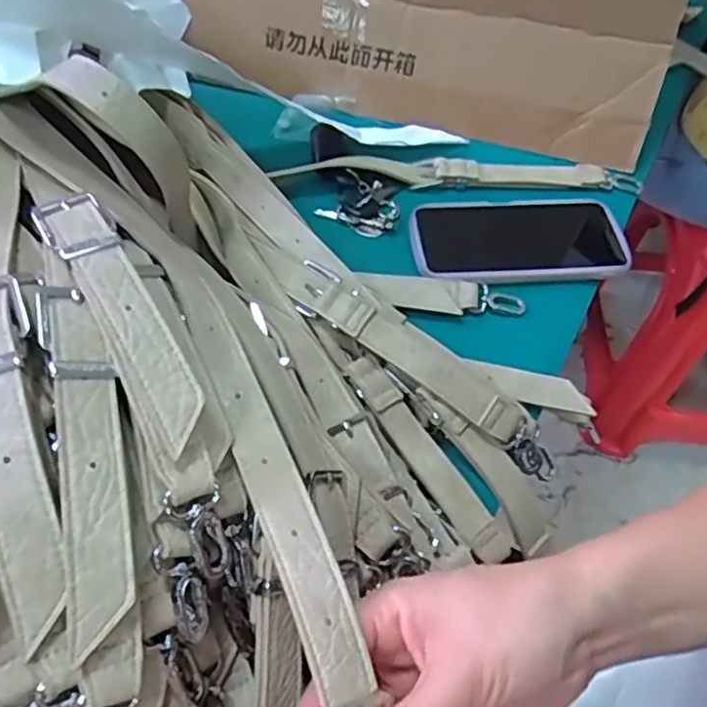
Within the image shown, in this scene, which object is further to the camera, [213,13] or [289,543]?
[213,13]

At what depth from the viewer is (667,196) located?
0.919 meters

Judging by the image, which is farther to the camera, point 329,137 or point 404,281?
point 329,137

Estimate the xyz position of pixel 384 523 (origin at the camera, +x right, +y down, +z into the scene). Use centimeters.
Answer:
(1.6, 8.8, 33.8)

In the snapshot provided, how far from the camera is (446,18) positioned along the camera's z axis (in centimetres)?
60.2

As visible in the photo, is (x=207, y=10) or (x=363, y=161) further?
(x=207, y=10)

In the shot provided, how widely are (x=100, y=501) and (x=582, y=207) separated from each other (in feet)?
1.492

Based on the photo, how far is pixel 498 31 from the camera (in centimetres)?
59.8

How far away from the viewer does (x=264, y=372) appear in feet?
1.142

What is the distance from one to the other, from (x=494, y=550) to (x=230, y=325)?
0.668 ft

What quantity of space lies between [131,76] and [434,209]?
0.856 ft

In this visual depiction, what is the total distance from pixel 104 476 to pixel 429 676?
147 mm

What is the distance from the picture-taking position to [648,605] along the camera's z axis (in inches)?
10.28

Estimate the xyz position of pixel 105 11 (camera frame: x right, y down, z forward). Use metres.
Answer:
(-0.173, -0.239, 0.460)

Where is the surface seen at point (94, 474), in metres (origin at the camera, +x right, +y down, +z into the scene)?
(-0.103, 0.048, 0.261)

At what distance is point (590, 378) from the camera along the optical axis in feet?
3.849

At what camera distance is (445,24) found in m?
0.607

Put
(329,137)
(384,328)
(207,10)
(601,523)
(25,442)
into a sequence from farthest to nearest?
(601,523) → (207,10) → (329,137) → (384,328) → (25,442)

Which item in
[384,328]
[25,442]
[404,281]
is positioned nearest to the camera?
[25,442]

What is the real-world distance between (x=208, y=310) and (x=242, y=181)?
181 mm

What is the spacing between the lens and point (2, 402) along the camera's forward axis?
0.864ft

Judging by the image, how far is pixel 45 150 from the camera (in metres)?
0.424
